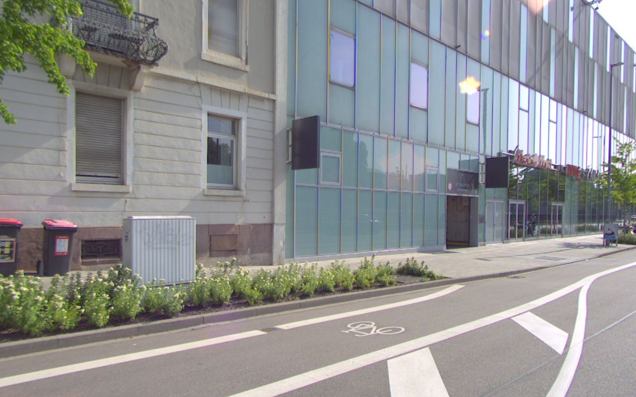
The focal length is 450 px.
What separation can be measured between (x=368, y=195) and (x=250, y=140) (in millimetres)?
5945

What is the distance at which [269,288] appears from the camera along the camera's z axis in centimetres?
809

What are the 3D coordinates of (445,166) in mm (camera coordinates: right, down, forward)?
(5784, -1399, 21344)

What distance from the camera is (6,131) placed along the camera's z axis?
860 cm

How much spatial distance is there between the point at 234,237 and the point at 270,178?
2.12 m

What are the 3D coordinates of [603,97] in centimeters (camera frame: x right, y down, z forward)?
(2346, -800, 3991)

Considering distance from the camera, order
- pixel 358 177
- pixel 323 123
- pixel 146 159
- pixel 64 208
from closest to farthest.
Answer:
pixel 64 208
pixel 146 159
pixel 323 123
pixel 358 177

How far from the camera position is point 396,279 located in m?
10.6

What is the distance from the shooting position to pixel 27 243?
28.8ft

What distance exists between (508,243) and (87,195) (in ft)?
70.3

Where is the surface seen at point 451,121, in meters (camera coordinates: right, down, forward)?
(6.14, -3.41, 21.76)

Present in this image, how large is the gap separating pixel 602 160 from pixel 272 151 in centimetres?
3589

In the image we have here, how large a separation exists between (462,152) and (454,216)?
4.15m

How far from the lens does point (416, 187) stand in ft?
64.5

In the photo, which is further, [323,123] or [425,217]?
[425,217]

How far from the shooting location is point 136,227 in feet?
22.6

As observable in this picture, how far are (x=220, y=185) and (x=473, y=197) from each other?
15827 mm

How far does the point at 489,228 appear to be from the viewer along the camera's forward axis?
24.6 metres

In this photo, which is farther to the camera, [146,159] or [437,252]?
[437,252]

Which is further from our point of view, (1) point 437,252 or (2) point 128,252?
(1) point 437,252

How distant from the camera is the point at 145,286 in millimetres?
6310

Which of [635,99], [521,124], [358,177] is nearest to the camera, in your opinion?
[358,177]

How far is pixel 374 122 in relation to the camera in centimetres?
1769
